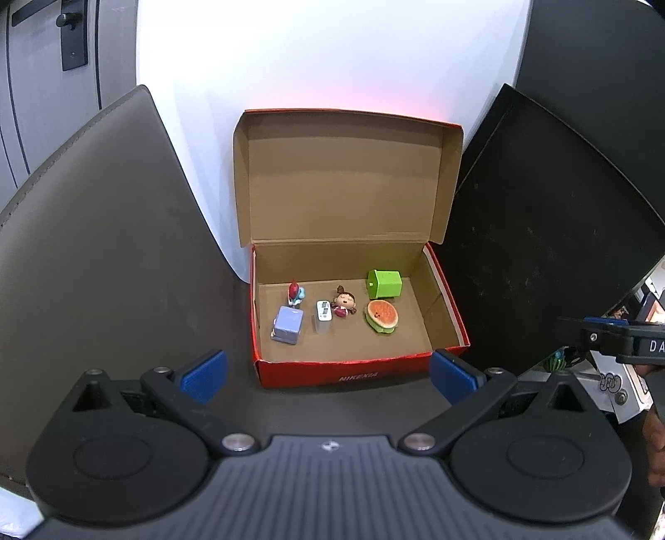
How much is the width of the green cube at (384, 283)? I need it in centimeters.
I'd put it at 6.0 centimeters.
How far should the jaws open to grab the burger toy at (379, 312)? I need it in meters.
My estimate is 0.053 meters.
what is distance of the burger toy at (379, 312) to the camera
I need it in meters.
Estimated at 0.500 meters.
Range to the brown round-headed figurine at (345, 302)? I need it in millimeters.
Its depth is about 505 millimeters.
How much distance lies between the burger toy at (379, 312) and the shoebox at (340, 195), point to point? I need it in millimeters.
About 194 millimeters, straight-line.
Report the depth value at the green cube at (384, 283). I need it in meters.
0.510 meters or so.
